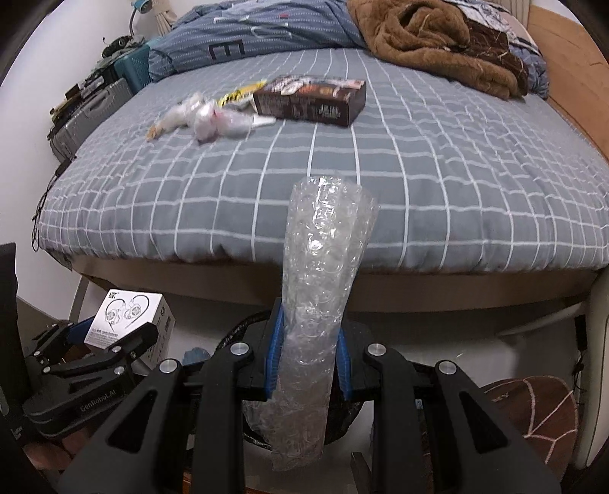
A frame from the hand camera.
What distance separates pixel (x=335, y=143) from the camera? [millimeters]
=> approx. 254 mm
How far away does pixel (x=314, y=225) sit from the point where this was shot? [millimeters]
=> approx. 117 mm
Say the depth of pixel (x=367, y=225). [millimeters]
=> approx. 118 mm
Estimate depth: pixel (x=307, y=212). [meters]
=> approx. 0.119 m
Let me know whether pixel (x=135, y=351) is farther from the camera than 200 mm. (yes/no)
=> no
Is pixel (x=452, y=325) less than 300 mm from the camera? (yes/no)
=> no
